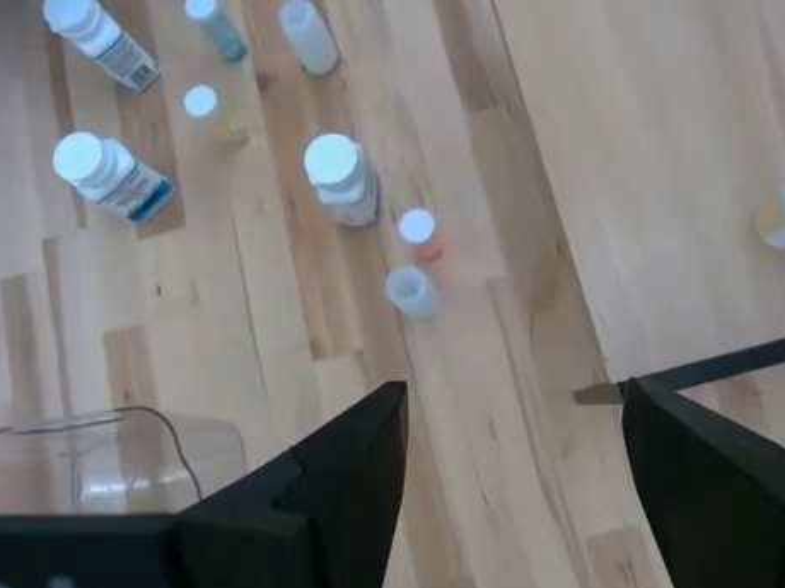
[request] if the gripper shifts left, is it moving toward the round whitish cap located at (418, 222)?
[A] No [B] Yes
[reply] [B] Yes
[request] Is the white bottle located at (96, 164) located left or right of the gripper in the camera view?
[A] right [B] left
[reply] [B] left
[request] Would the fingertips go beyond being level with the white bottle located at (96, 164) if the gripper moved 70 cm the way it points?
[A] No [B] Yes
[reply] [B] Yes
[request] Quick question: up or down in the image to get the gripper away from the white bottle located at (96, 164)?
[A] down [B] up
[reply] [A] down
